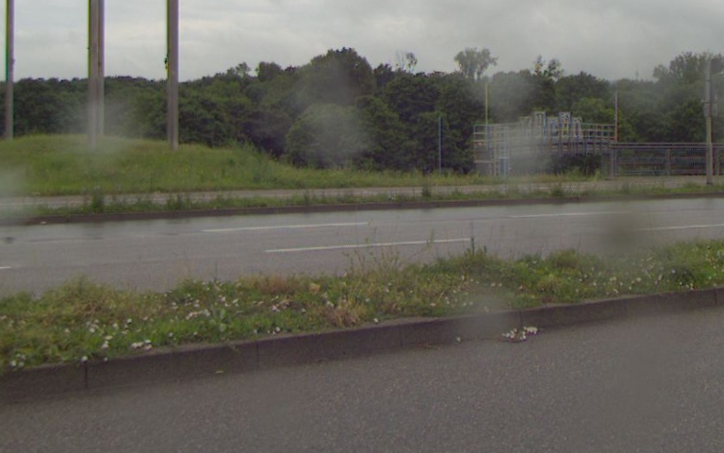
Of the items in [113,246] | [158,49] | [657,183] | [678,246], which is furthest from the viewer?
[158,49]

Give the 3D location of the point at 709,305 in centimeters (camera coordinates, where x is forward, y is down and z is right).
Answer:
(737, 58, 274)

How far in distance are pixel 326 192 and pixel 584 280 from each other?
43.0 ft

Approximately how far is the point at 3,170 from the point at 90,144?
725cm

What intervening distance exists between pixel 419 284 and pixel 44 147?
24.6m

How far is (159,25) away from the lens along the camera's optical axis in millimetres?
35989

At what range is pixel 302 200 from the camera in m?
19.5

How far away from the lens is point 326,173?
81.4ft

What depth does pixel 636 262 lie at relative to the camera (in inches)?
304

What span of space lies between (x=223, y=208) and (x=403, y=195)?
4131 millimetres

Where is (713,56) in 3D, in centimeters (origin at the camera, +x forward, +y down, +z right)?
(2533, -454, 979)

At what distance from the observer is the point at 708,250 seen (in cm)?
851

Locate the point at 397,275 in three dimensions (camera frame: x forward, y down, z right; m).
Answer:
(7.23, 0.35, 0.27)

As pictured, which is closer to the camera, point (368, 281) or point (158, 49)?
point (368, 281)

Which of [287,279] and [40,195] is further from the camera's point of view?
[40,195]

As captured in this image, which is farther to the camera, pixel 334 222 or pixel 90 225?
pixel 90 225

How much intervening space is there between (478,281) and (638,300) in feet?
4.25

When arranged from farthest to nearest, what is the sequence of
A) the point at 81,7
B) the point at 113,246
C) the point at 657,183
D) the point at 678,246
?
1. the point at 81,7
2. the point at 657,183
3. the point at 113,246
4. the point at 678,246

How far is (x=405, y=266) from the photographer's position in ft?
24.5

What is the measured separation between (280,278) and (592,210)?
1066 centimetres

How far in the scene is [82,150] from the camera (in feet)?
94.1

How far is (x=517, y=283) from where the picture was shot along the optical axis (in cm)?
694

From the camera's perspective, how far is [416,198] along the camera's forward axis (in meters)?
20.8
